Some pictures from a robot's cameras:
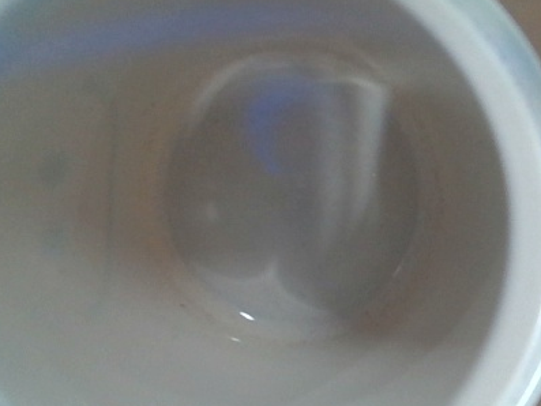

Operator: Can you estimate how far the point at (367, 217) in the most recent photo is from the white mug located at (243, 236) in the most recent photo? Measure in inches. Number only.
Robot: 1.5
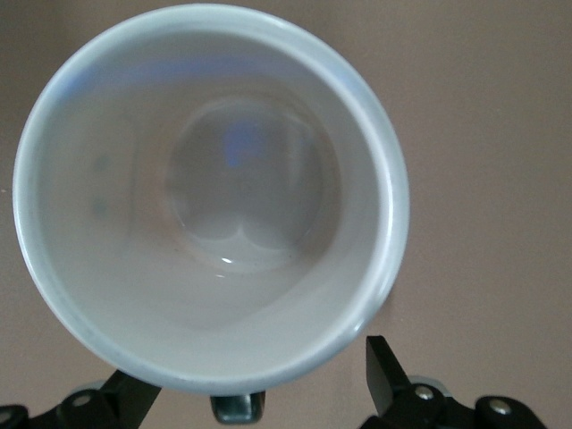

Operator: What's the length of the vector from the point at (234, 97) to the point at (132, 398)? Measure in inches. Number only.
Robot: 5.0
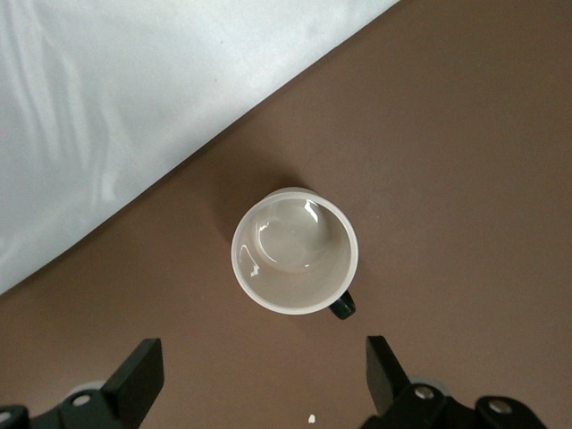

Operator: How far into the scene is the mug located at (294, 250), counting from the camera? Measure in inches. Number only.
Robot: 13.3
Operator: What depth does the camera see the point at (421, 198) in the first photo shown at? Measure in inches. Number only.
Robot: 5.8
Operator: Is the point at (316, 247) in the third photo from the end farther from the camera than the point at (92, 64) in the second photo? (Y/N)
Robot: Y.
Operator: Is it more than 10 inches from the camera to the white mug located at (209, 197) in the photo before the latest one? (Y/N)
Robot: N.
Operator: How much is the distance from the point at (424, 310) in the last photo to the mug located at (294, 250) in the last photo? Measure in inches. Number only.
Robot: 5.8
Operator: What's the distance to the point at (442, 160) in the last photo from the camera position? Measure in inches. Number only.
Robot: 12.8
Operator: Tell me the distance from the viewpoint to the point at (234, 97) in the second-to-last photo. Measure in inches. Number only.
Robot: 6.1
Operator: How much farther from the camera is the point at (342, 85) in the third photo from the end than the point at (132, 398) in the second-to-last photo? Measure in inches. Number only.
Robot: 1.3
